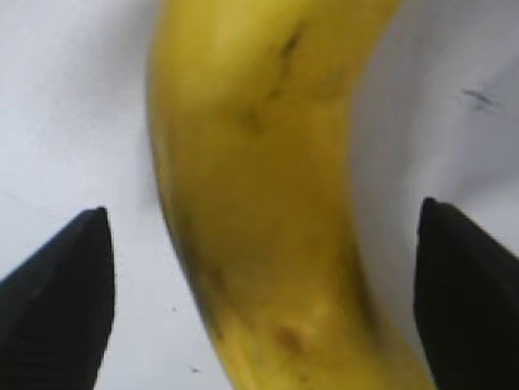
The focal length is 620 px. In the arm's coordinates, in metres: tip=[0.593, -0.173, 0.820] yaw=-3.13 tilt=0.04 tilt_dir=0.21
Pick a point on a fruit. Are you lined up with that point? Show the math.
Fruit: at (279, 155)
Going straight down, the gripper lands at: (262, 248)
Offset right in the image ≈ 0.002 m
Offset up in the image ≈ 0.029 m
Image right, in the arm's axes = (cos(yaw), sin(yaw)) = (cos(-3.13), sin(-3.13)) = (-1.000, -0.012)
Image up, in the arm's axes = (-sin(yaw), cos(yaw)) = (0.012, -1.000)
Move = offset right × image right + offset up × image up = 0.002 × (-1.000, -0.012) + 0.029 × (0.012, -1.000) = (-0.002, -0.029) m
New position = tip + move = (0.593, -0.173) + (-0.002, -0.029) = (0.591, -0.202) m
Length of the move = √((-0.002)² + (-0.029)²) = 0.029 m
Lined up (within 0.02 m)? 0.029 ≥ 0.02, so no
